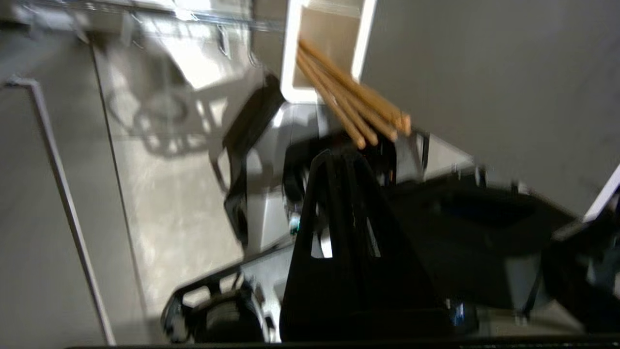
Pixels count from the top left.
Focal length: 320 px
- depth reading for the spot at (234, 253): 1.13 m.
